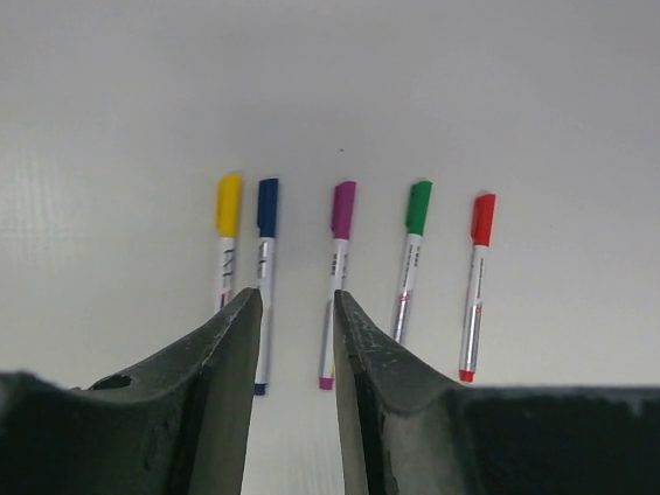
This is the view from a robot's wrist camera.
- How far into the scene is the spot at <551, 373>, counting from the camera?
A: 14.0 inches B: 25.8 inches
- A
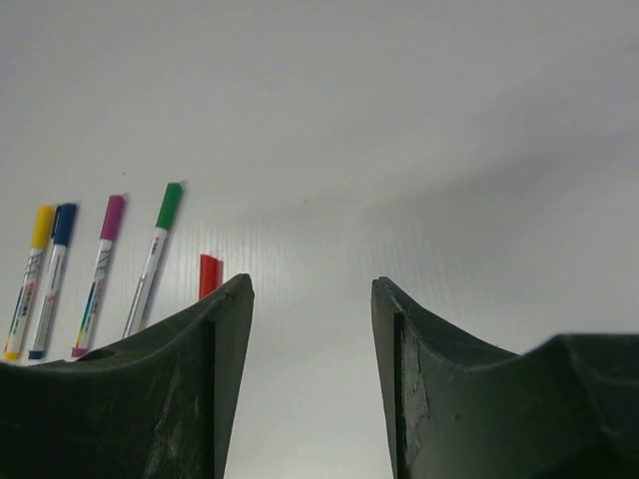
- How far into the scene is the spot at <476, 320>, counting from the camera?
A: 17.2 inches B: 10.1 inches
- B
